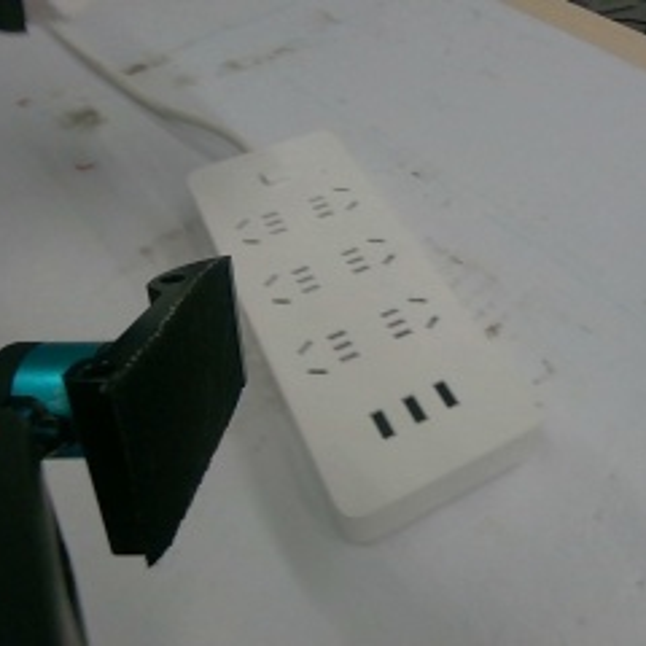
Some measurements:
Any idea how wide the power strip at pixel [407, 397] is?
8.3 cm
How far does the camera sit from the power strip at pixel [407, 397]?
22.9 cm
